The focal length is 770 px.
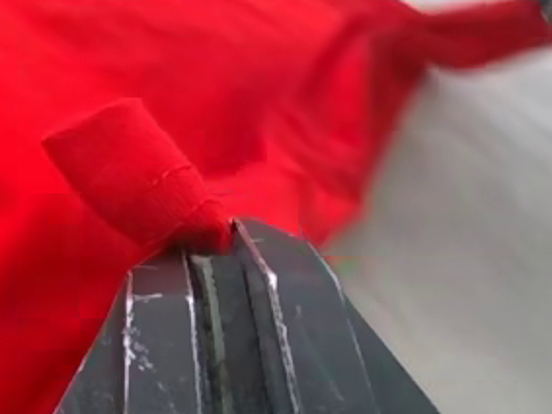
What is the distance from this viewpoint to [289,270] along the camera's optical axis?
0.244ft

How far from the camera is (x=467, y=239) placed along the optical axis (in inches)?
12.26

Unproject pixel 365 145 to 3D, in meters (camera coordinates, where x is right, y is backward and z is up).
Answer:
(0.033, -0.308, 0.024)

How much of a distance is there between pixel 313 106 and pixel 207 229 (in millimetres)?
235

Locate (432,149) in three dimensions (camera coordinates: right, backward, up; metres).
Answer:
(0.068, -0.360, 0.026)

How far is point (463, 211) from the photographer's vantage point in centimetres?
32.8

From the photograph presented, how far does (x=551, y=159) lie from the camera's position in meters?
0.417

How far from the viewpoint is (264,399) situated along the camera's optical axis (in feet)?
0.209

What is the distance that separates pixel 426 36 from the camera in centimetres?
38.5

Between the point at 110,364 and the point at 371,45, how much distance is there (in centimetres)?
31.6

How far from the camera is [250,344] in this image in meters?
0.068

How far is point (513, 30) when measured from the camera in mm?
379

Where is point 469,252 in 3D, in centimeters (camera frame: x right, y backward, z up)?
(7.1, -30.4, -1.7)

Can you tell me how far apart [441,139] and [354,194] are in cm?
10.5

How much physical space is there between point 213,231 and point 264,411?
2.5 centimetres

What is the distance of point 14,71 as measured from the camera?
234mm

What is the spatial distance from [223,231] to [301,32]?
29.6 cm

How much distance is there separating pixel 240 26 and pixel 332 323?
0.943 ft
